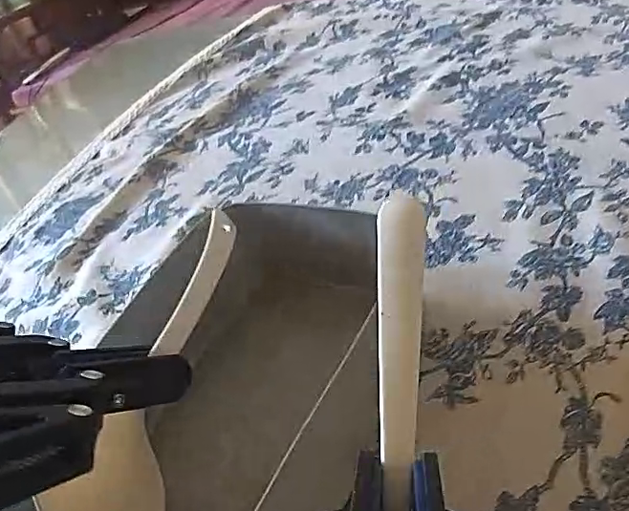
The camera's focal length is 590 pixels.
Estimate how far from the lens the surface at (483, 315) is. I need it in mm. Number only.
268
farther from camera: the surface at (230, 418) than the surface at (472, 31)?
No
Say which is nearer to the lens: the surface at (545, 262) or the surface at (497, 159).
surface at (545, 262)
Report the depth value at the surface at (226, 320). I need it in mm. Number only.
314
Where along the depth axis is the surface at (180, 7), counting from the camera? I need it in mm. Number only.
1626
